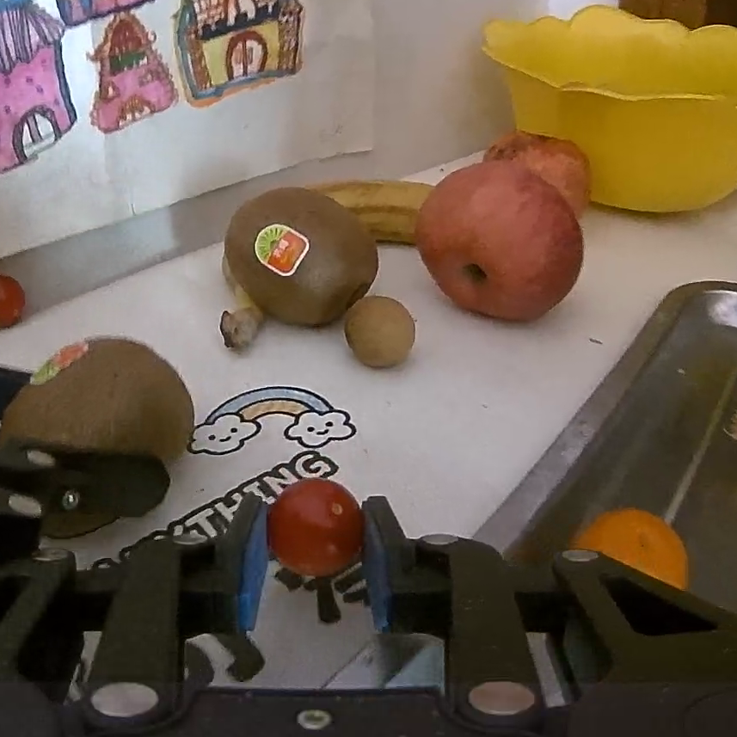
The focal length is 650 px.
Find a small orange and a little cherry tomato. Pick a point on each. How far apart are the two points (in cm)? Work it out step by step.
Small orange: at (639, 546), depth ≈ 13.9 cm
Little cherry tomato: at (314, 529), depth ≈ 12.7 cm
Difference in the image plane ≈ 8.1 cm
Depth difference = 13.9 - 12.7 = 1.2 cm
Straight-line distance = sqrt(difference in the image plane^2 + depth difference^2) = sqrt(8.1^2 + 1.2^2) = 8.2 cm
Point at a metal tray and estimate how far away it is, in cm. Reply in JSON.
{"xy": [635, 387], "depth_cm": 21.5}
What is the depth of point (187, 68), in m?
0.30
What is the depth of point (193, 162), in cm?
32.5
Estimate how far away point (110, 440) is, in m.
0.17
